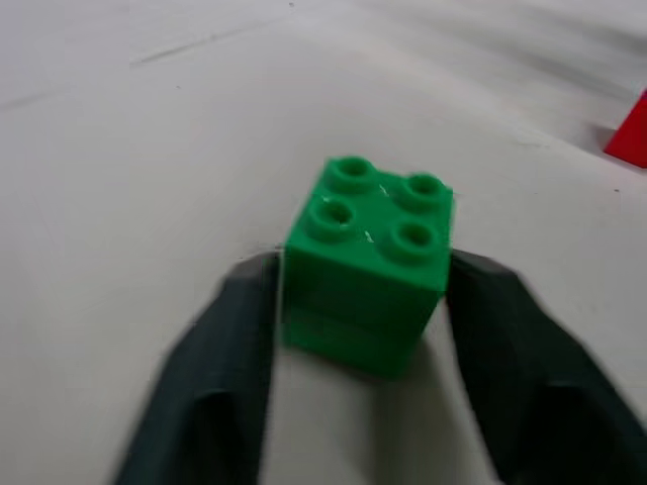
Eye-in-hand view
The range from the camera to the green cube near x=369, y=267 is 81 millimetres.
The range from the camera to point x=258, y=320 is 72 millimetres.
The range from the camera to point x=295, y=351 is 100 millimetres.
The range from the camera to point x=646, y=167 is 175 millimetres.
